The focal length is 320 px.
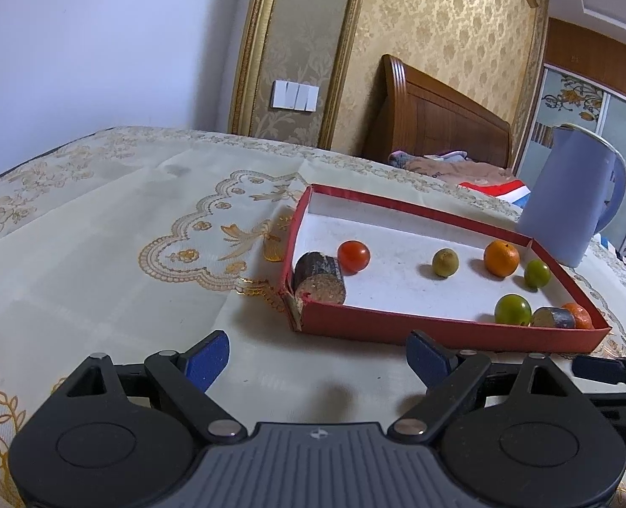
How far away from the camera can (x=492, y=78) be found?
175.0 centimetres

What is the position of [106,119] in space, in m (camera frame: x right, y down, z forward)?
(-0.543, -0.354, 0.648)

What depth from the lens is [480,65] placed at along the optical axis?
1.579 meters

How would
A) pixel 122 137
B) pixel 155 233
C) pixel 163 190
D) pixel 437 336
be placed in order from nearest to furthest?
pixel 437 336 → pixel 155 233 → pixel 163 190 → pixel 122 137

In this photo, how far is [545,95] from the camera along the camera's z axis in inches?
100.95

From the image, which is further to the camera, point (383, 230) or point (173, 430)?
point (383, 230)

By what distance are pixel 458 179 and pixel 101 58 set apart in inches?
49.12

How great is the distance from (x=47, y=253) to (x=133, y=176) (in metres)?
0.175

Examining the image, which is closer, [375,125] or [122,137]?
[122,137]

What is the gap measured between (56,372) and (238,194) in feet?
0.935

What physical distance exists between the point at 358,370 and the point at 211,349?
9.5cm

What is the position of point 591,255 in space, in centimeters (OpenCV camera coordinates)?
(62.5, 0.0, 50.8)

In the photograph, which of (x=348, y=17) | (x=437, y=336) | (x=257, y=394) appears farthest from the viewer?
(x=348, y=17)

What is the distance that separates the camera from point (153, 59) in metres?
0.668

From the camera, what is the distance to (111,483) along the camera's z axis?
3.6cm

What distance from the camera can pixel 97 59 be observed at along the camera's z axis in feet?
1.766

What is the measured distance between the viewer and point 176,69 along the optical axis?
2.404 ft

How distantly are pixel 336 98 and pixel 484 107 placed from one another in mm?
1473

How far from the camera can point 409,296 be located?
0.252 metres

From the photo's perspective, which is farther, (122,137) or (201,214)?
(122,137)

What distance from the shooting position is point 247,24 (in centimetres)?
70.2

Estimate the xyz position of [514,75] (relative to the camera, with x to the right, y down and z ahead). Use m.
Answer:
(1.688, -1.520, 1.946)

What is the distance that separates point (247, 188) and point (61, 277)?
0.251 metres
